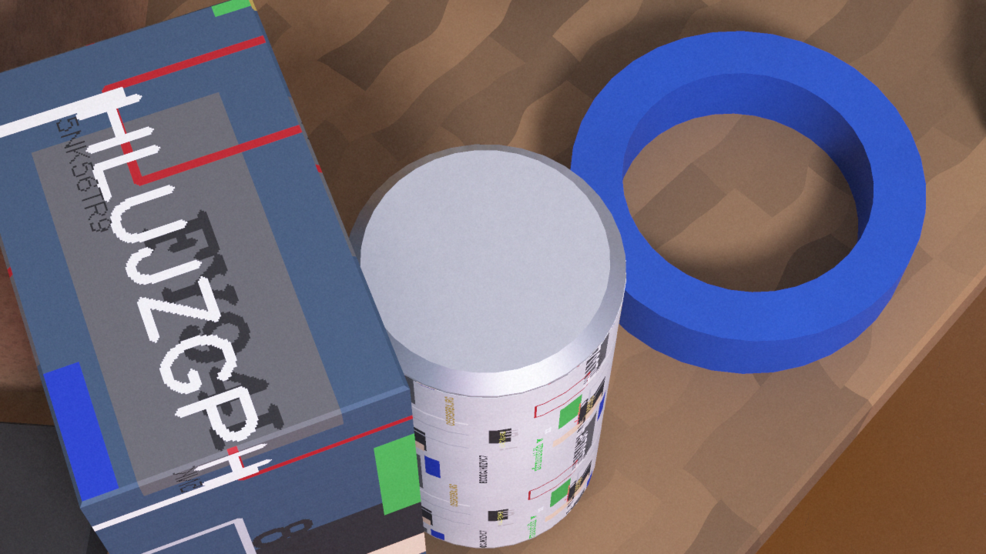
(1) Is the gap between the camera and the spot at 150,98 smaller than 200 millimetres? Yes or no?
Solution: no
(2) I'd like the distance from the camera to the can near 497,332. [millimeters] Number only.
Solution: 393
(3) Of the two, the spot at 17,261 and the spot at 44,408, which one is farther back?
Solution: spot at 44,408
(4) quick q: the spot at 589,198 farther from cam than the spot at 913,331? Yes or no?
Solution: no
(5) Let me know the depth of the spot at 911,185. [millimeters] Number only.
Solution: 523
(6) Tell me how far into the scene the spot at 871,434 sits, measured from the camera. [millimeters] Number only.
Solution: 1241
